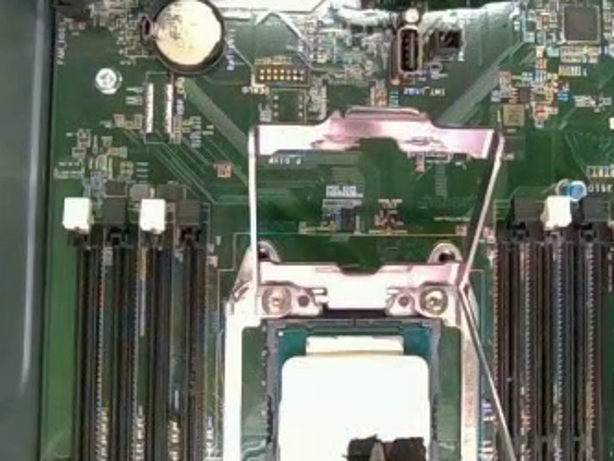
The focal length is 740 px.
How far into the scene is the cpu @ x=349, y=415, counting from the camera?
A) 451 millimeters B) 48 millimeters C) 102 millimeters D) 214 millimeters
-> D
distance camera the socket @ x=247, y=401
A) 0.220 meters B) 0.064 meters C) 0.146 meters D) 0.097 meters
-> A
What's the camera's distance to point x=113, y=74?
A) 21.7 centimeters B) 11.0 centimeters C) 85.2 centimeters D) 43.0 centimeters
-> A
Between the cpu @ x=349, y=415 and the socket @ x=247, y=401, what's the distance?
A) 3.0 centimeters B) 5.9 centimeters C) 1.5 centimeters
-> A
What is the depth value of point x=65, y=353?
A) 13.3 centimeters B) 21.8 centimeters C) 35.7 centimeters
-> B
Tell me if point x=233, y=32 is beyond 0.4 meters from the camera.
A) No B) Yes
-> A
